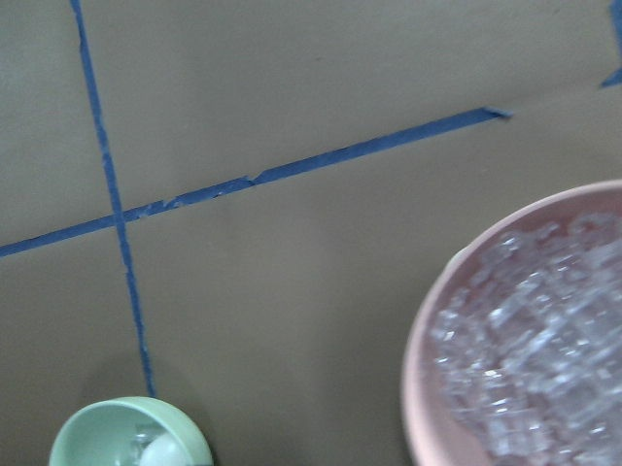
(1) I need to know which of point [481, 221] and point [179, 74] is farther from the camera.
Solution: point [179, 74]
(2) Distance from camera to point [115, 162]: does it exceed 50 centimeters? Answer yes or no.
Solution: no
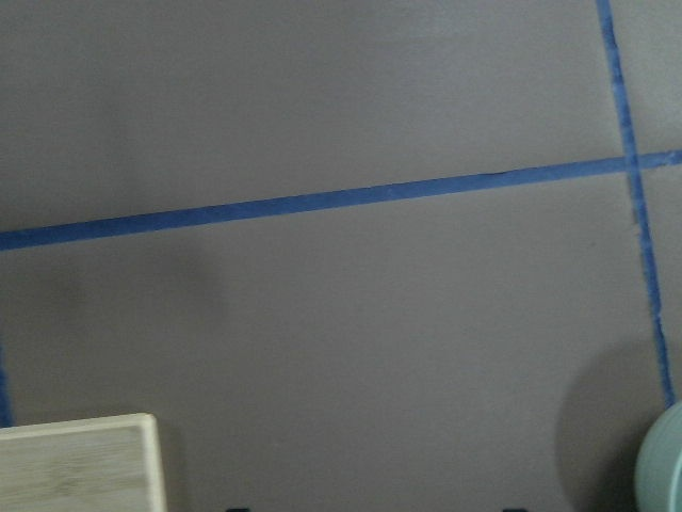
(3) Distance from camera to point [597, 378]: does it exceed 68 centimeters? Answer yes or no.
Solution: no
